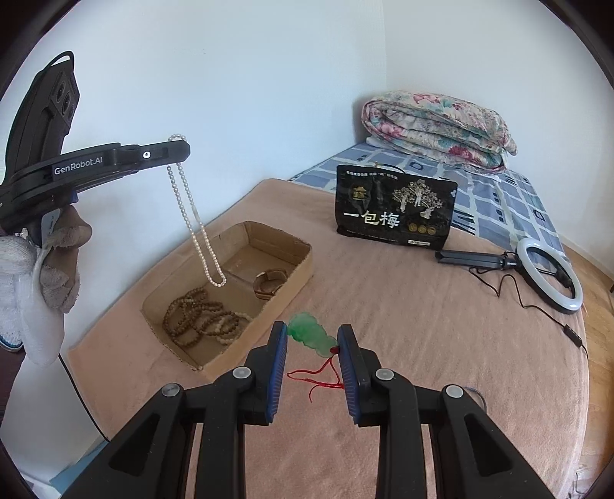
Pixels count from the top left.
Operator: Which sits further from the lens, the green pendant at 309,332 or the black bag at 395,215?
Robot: black bag
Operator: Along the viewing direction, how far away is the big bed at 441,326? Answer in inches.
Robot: 12.5
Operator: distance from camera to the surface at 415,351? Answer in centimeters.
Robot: 29.5
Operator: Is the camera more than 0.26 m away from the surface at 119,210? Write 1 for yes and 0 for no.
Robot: 1
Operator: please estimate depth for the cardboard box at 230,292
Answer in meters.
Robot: 0.389
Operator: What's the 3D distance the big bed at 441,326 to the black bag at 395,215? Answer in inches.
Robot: 9.0
